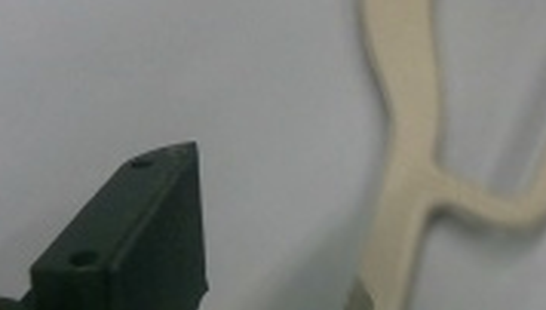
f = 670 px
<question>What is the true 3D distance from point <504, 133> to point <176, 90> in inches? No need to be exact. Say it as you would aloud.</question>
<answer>three inches</answer>
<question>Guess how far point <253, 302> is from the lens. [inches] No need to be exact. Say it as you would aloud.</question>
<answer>five inches</answer>
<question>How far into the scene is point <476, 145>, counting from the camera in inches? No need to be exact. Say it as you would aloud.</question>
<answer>six inches</answer>
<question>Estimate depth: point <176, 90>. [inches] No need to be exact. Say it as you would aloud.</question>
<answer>six inches</answer>
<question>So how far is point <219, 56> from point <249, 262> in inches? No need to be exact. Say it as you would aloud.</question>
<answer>two inches</answer>
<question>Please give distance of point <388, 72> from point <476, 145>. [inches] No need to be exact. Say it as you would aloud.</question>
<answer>one inch</answer>
